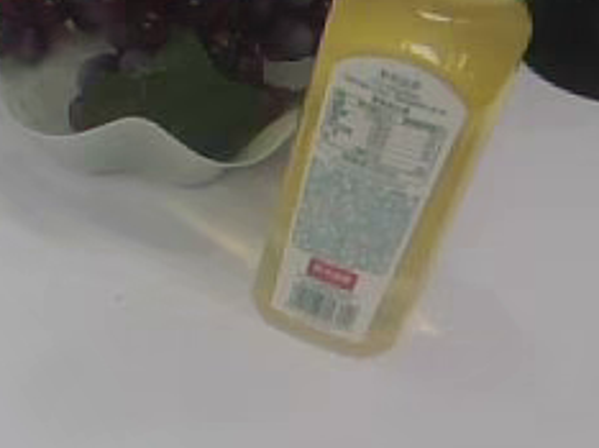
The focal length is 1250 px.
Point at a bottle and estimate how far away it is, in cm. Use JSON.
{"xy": [423, 44], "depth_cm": 37.2}
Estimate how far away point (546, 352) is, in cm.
48.4
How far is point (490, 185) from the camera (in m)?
0.54
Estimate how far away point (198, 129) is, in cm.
49.6
